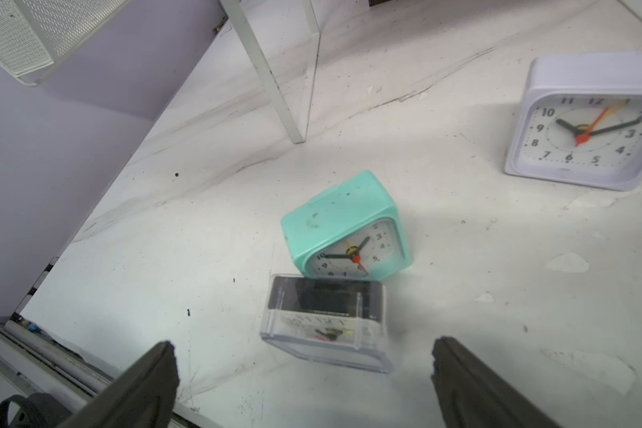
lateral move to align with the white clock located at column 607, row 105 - Right by 14.4cm.
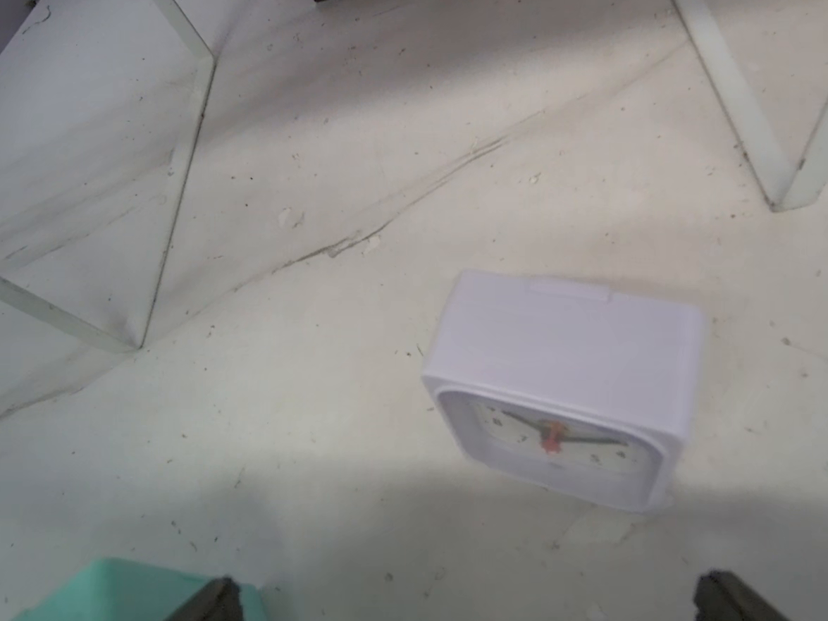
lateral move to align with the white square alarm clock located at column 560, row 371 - Right by 2.0cm.
